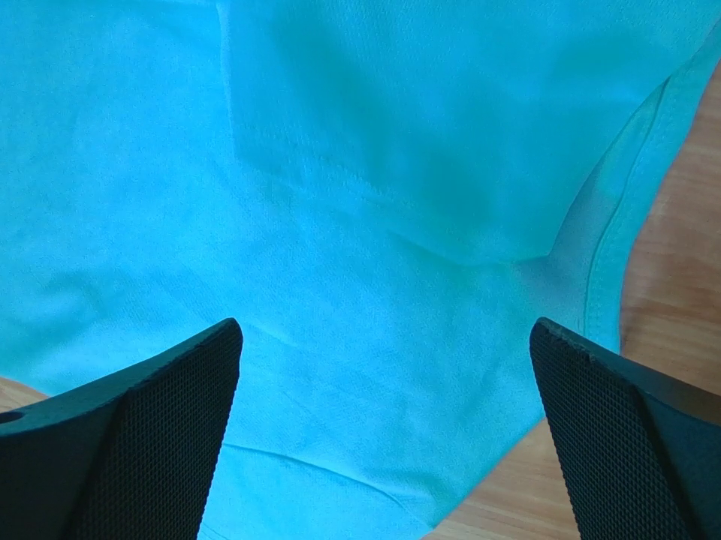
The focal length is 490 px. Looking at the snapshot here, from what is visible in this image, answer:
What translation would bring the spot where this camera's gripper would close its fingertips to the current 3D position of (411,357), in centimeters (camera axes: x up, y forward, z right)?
(-2.7, 9.3, 1.7)

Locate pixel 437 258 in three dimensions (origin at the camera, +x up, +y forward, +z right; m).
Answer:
(0.005, 0.223, 0.036)

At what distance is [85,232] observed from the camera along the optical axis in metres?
0.266

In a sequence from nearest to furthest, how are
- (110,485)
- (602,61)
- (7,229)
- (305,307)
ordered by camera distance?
(110,485), (602,61), (305,307), (7,229)

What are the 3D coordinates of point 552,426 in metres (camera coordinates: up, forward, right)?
(-0.043, 0.128, 0.052)

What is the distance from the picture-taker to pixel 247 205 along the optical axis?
238 mm

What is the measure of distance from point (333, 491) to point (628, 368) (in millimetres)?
225

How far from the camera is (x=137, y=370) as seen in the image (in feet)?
0.350

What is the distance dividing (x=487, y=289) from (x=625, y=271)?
0.060m

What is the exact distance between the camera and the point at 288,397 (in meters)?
0.268

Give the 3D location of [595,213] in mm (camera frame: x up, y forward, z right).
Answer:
(24, 199, 100)

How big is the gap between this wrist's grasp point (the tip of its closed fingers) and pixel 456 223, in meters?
0.084

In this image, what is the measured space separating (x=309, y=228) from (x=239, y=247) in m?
0.038

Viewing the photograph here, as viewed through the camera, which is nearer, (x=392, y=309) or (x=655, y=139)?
(x=655, y=139)

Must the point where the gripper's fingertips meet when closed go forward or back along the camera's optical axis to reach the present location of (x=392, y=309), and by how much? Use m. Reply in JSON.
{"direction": "forward", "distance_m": 0.087}

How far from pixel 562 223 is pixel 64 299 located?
0.270m

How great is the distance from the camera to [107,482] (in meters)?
0.082

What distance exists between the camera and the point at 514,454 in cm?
24.5

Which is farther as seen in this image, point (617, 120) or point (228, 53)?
point (228, 53)

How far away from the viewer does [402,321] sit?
0.237m

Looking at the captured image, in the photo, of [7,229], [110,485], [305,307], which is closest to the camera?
[110,485]

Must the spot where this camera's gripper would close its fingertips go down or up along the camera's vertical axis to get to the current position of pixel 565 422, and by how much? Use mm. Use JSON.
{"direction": "down", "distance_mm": 21}

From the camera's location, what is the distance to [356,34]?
0.200 metres

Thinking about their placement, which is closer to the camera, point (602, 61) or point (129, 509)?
point (129, 509)

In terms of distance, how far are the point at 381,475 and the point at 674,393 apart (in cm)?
21.2

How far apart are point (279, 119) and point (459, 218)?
0.092 metres

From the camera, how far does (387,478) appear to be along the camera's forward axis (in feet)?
0.883
